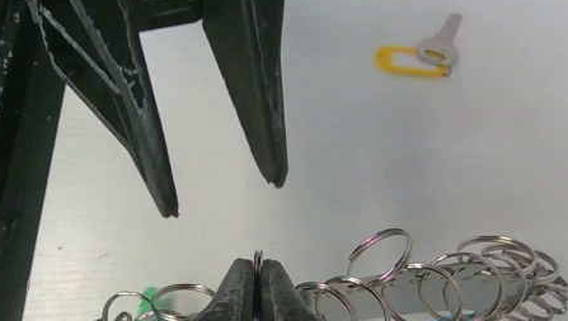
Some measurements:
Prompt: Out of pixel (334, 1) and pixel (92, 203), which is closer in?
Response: pixel (92, 203)

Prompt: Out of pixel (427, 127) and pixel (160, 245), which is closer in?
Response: pixel (160, 245)

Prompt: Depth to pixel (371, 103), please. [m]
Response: 0.36 metres

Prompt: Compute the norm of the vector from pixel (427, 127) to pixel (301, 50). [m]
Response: 0.10 metres

